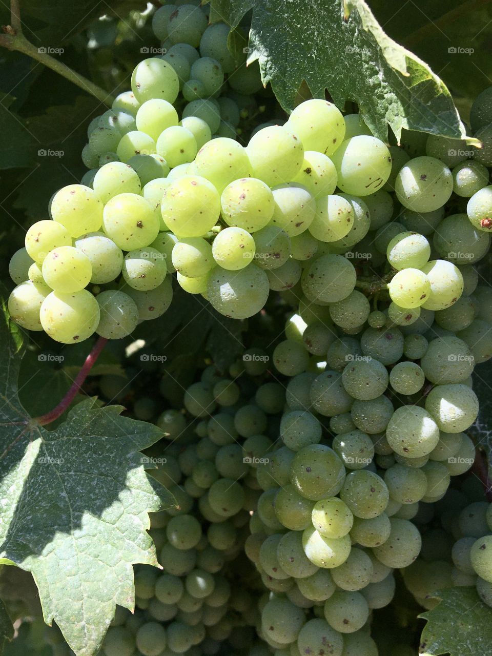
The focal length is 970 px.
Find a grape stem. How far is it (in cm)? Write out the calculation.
Position in the image: (74, 386)
Edge pixels: (44, 425), (106, 339)
Size in the image = √((106 - 44)² + (425 - 339)²) = 106 px
Physical size ≈ 3.0 cm
Depth = focal length · physical size / size in the image = 970 · 3.0 / 106 = 27.5 cm
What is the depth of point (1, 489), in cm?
26.1
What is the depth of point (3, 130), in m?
0.296
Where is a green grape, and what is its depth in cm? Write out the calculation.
Position in the image: (274, 155)
Edge pixels: (271, 125), (279, 184)
Size in the image = √((279 - 271)² + (184 - 125)²) = 60 px
Physical size ≈ 1.4 cm
Depth = focal length · physical size / size in the image = 970 · 1.4 / 60 = 22.6 cm
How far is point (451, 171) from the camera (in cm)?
24.5
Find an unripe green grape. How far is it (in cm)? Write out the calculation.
Position in the image: (190, 206)
Edge pixels: (182, 238), (197, 176)
Size in the image = √((197 - 182)² + (238 - 176)²) = 64 px
Physical size ≈ 1.4 cm
Depth = focal length · physical size / size in the image = 970 · 1.4 / 64 = 21.2 cm
